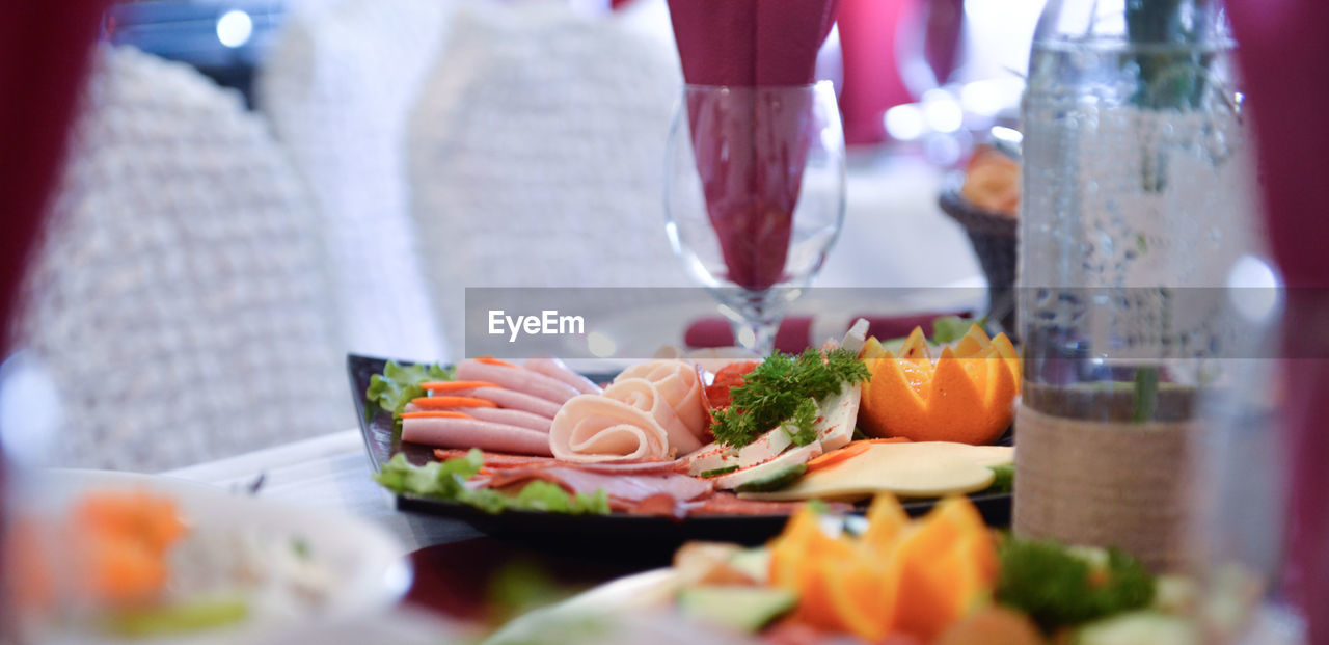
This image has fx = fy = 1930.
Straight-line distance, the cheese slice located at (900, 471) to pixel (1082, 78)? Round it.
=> 20 cm
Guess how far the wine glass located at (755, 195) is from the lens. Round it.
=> 106 cm
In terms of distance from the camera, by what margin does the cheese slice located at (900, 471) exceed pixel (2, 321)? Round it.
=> 19 cm
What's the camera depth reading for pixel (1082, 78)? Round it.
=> 80 cm
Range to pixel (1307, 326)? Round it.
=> 68 cm
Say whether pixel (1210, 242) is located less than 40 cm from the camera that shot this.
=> no
